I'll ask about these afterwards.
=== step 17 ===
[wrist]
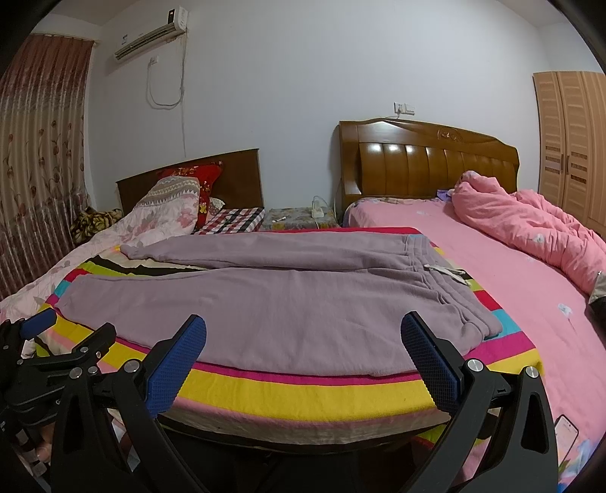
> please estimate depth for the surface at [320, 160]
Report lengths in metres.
Close to 1.69 meters.
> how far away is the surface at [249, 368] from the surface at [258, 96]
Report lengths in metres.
Best guess: 1.84 meters.
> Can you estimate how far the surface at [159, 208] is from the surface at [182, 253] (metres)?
About 1.03 meters apart.
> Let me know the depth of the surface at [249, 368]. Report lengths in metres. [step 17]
0.24 meters from the camera.
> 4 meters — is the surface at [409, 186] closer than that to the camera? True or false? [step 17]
True.
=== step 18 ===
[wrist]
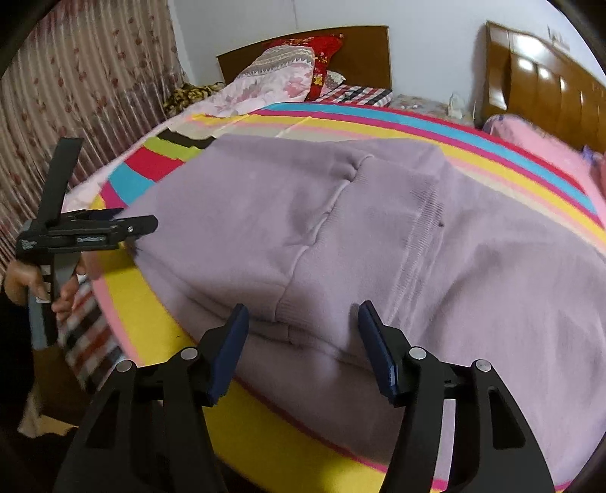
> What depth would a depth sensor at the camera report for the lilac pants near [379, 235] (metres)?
About 0.15 meters from the camera.
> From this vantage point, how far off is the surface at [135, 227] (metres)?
About 0.18 meters.
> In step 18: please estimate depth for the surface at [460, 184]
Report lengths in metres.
Roughly 0.20 meters.
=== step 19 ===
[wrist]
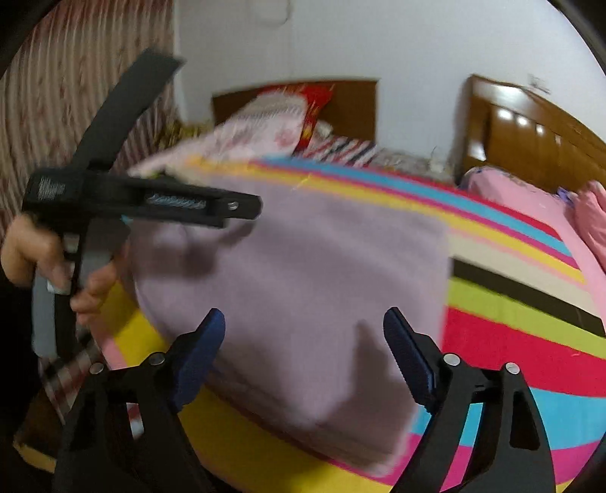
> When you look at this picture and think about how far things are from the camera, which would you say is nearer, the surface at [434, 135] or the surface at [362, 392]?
The surface at [362, 392] is the nearer one.
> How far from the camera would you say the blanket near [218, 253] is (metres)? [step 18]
It's 0.18 meters away.
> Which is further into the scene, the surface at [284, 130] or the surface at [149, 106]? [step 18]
That's the surface at [149, 106].
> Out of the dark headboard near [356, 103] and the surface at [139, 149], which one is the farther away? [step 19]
The surface at [139, 149] is more distant.
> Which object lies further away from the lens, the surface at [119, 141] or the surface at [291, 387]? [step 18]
I think the surface at [119, 141].
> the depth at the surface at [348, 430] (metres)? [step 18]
Roughly 0.09 meters from the viewpoint.
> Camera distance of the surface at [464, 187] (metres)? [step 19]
That's 1.03 meters.
